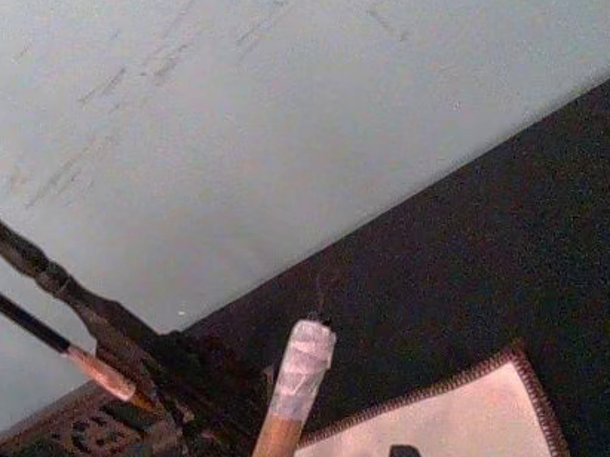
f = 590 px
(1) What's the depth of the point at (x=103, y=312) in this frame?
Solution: 24.0 centimeters.
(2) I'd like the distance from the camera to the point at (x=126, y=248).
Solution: 43.0 centimeters.
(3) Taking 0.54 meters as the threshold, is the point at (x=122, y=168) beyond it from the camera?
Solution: No.
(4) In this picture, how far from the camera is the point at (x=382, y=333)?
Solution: 33.2 centimeters.
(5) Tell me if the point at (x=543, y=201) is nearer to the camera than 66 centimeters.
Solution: Yes.
